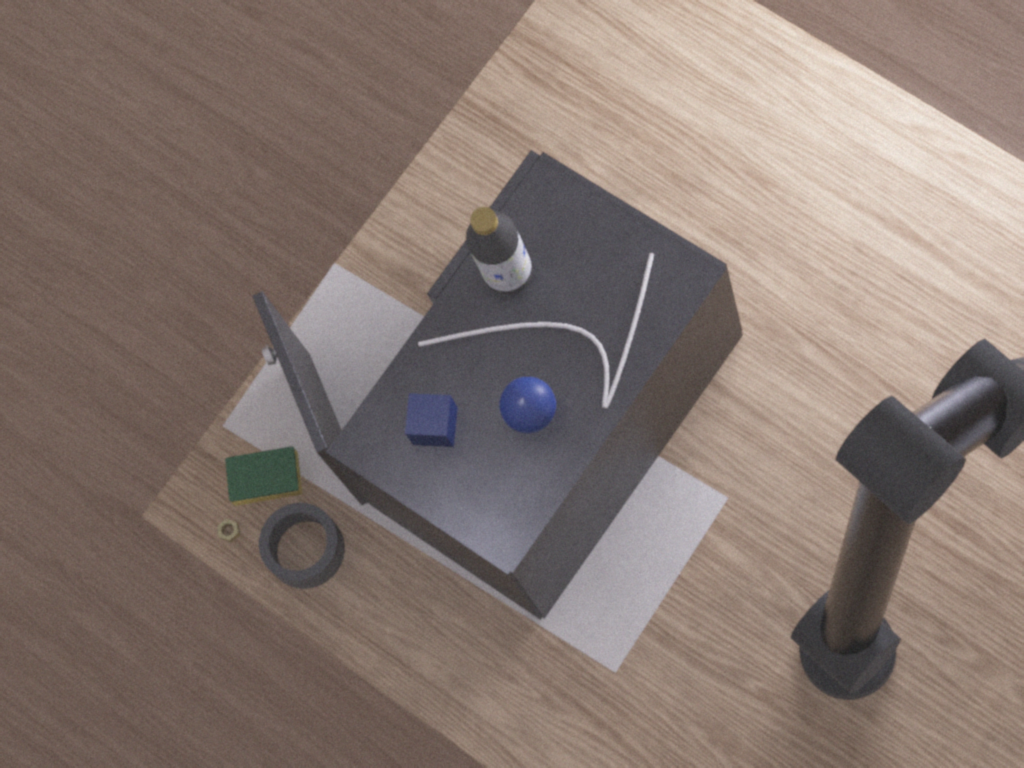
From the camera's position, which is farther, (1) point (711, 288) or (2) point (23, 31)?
(2) point (23, 31)

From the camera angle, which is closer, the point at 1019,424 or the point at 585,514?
the point at 1019,424

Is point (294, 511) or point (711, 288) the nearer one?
point (711, 288)

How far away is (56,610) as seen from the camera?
4.095 m

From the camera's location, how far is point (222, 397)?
13.631 ft

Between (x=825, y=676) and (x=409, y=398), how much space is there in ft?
2.023

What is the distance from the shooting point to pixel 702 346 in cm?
325.9

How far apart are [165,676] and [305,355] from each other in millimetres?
830

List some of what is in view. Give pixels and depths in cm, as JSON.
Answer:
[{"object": "bottle", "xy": [498, 251], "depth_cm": 306.0}]

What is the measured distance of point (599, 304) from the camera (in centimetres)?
316.7

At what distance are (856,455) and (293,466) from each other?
3.205ft

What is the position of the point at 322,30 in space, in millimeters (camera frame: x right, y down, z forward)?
(-310, -577, 4315)

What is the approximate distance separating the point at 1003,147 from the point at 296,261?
112.1 cm

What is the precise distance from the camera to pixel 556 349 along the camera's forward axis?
3159 millimetres

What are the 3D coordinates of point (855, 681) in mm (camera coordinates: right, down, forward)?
(407, 353, 3130)

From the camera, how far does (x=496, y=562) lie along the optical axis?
3093mm

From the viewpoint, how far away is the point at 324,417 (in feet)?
10.826

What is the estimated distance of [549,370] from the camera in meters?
3.153
